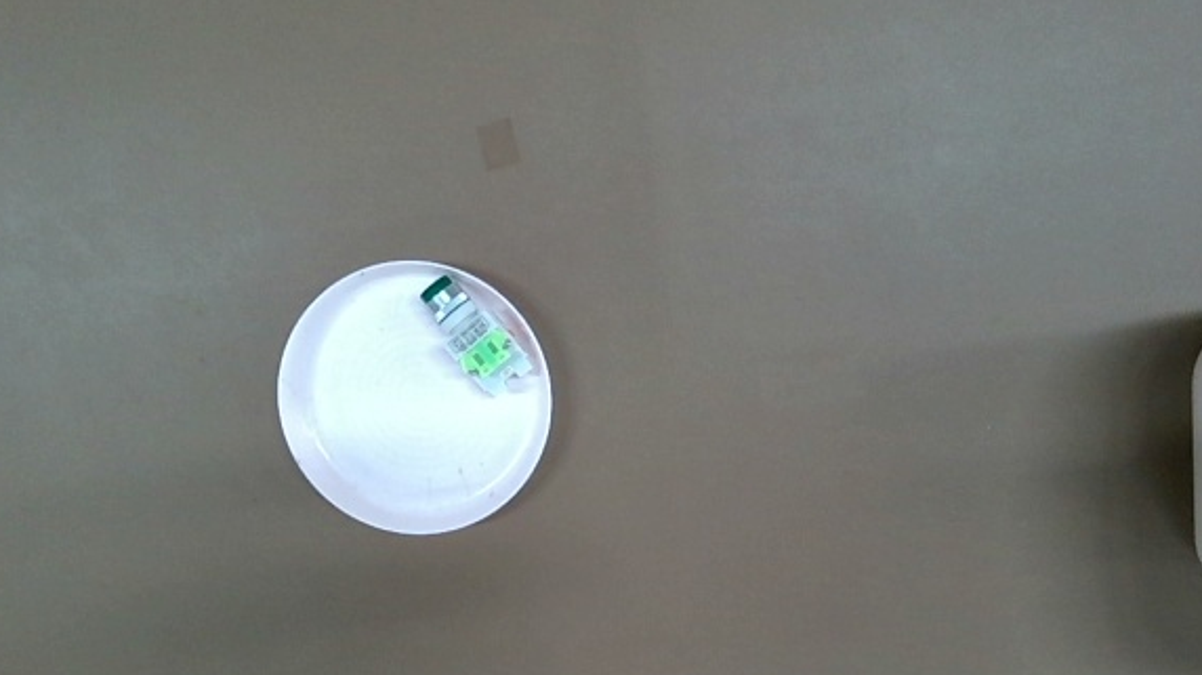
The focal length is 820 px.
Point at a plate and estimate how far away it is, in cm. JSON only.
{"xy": [410, 448], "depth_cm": 56.6}
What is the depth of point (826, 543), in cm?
56.5
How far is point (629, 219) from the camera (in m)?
0.538
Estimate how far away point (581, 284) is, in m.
0.546
